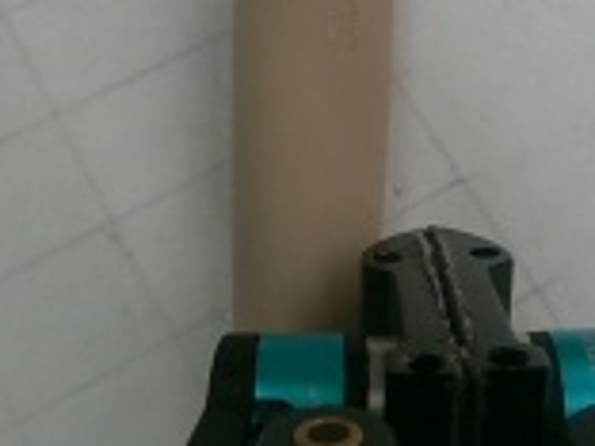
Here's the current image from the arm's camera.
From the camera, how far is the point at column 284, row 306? approximately 3.8 inches
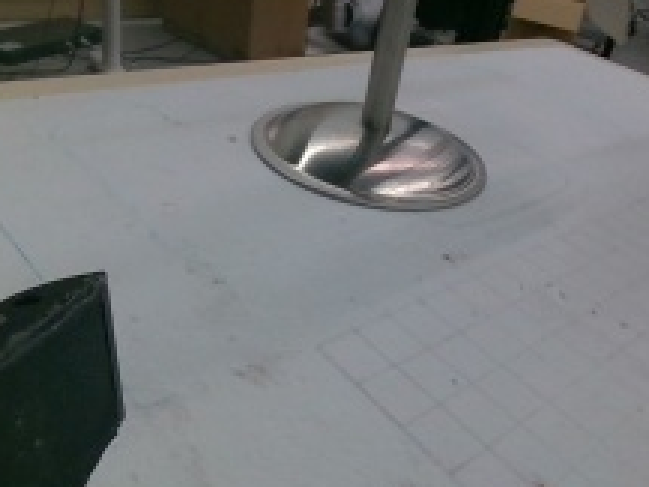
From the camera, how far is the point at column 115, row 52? approximately 75.9 inches
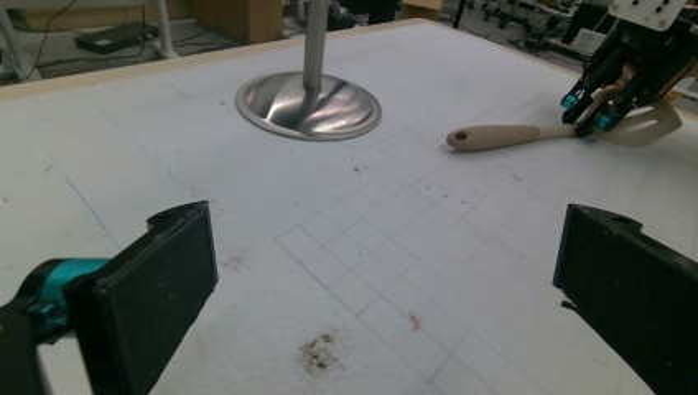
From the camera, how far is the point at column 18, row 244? approximately 7.7 inches
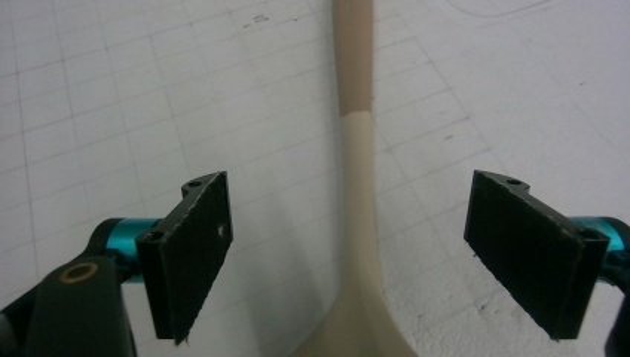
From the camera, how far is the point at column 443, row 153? approximately 6.3 inches
